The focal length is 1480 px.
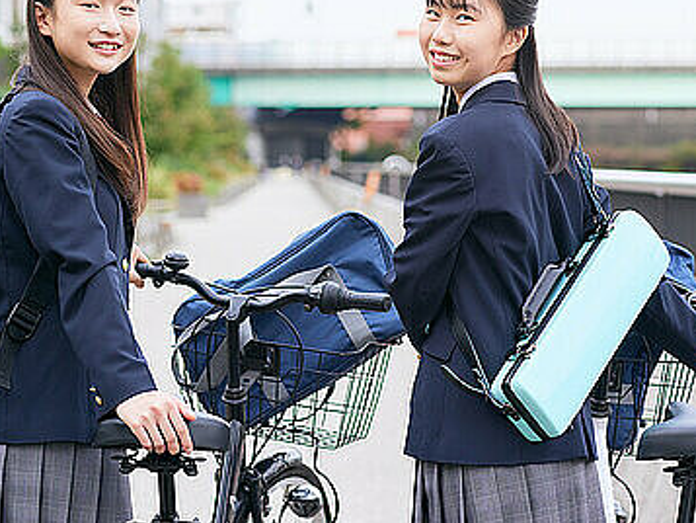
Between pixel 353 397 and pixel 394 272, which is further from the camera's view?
pixel 353 397

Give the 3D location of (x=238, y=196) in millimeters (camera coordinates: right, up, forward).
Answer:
(-4502, 2694, 60891)

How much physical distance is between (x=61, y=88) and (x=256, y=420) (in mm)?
924

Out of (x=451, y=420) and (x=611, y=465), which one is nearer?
(x=451, y=420)

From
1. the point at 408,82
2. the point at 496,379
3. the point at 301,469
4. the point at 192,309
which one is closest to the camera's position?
the point at 496,379

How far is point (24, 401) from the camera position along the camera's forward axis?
119 inches

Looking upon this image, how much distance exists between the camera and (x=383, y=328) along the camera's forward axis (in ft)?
11.5

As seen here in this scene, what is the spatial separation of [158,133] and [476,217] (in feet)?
140

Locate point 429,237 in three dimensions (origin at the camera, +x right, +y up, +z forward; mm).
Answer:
(161, 48, 2939)

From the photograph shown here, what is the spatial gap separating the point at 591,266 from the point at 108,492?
113cm

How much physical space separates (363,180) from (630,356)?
43321mm

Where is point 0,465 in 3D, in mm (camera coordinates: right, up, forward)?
(-720, -423, 3048)

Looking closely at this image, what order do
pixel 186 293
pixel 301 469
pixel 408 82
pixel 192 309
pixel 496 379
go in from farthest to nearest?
pixel 408 82 → pixel 186 293 → pixel 301 469 → pixel 192 309 → pixel 496 379

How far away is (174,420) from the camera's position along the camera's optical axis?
2.88 metres

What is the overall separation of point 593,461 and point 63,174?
127cm

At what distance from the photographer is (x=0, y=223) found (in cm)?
302

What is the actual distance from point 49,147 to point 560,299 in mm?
1065

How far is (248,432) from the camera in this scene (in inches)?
140

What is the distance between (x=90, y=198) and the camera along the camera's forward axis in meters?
2.94

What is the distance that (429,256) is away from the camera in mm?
2930

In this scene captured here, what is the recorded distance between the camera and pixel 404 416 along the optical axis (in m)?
10.1

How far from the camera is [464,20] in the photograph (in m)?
3.08

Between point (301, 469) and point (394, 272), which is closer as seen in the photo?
point (394, 272)
